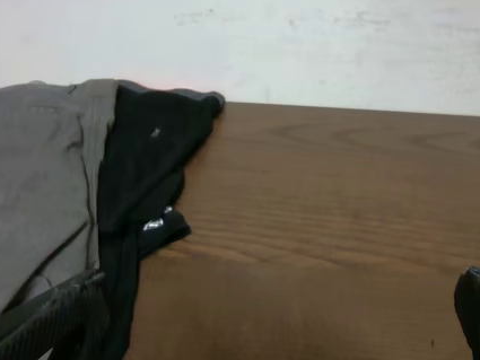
[INFO] the grey cloth near x=12, y=139 fingertip range: 41 centimeters.
[INFO] the black garment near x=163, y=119 separation from fingertips: 44 centimeters.
